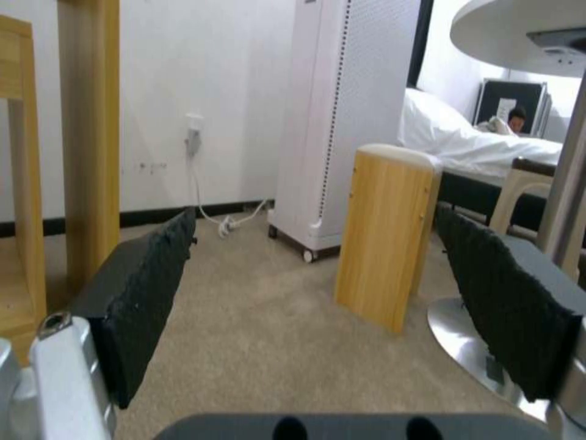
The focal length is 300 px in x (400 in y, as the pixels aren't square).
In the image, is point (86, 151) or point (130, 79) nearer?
point (86, 151)

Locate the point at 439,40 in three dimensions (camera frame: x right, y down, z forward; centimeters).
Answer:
(148.5, -137.8, 305.3)

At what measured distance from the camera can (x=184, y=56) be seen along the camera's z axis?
130.6 cm

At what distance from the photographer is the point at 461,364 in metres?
0.839

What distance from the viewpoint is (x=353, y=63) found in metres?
1.141

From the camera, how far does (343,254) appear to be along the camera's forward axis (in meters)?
1.001

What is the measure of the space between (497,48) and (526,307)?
3.721 ft

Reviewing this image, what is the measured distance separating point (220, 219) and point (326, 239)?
1.912ft

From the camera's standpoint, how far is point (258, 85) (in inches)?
63.60

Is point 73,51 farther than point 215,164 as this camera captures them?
No

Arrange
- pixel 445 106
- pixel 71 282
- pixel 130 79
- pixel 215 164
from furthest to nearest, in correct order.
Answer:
pixel 445 106 → pixel 215 164 → pixel 130 79 → pixel 71 282

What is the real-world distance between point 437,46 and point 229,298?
10.076ft

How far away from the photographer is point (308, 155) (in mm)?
1230

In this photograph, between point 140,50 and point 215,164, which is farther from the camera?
point 215,164

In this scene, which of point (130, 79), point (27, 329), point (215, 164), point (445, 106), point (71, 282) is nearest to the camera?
point (27, 329)

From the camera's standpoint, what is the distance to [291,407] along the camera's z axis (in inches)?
24.92

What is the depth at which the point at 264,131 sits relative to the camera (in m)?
1.714

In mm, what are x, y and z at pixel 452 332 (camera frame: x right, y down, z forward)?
(514, 281, 974)

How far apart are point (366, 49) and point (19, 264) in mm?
1200

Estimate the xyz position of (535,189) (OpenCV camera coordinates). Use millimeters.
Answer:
(1090, -101, 1345)

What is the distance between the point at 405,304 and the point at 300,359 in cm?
36.6

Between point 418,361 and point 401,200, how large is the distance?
13.73 inches

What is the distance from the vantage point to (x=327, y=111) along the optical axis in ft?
3.763
